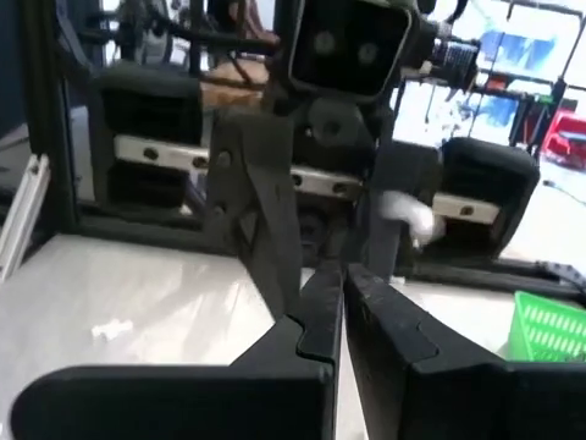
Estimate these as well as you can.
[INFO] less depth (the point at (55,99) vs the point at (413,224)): point at (413,224)
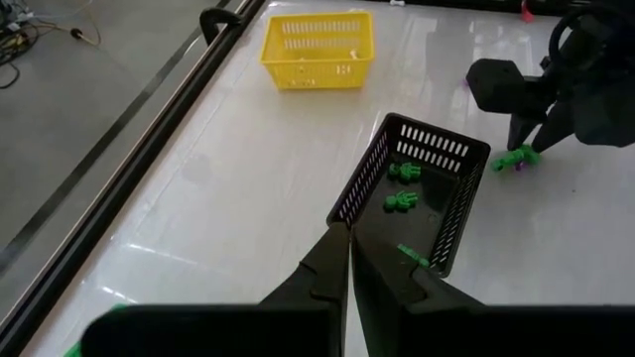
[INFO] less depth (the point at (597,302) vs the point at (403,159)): point at (597,302)
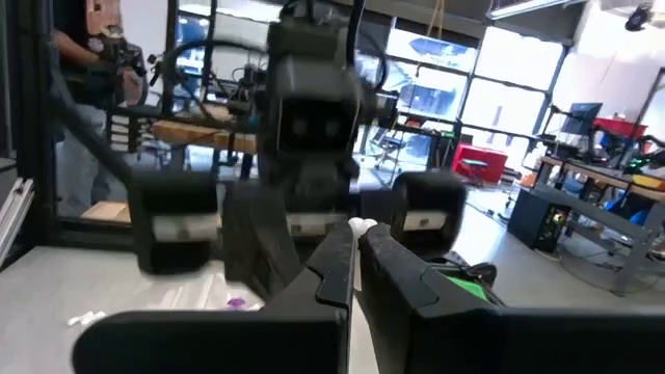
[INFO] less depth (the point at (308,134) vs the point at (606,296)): point at (308,134)
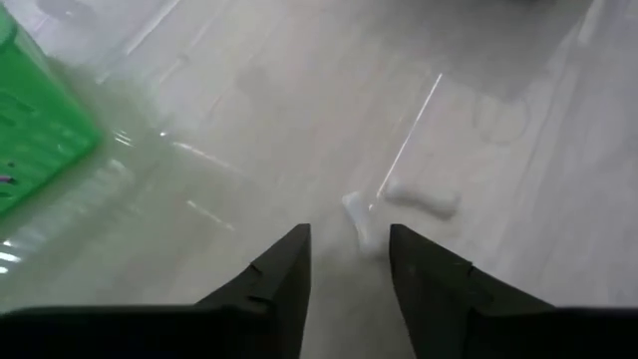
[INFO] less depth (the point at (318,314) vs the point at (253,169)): point at (318,314)
